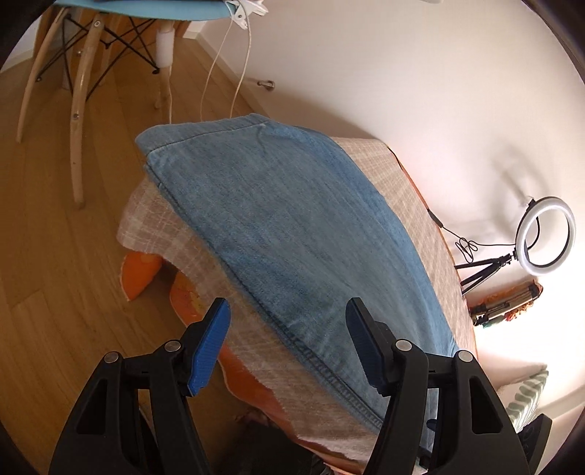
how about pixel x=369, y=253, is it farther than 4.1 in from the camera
yep
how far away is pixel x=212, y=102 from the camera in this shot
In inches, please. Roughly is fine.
about 28 in
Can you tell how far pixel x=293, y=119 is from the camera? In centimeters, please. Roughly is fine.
about 77 cm
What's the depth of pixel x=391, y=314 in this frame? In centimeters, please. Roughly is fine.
about 19 cm
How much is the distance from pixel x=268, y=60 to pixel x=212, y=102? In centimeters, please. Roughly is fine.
about 30 cm
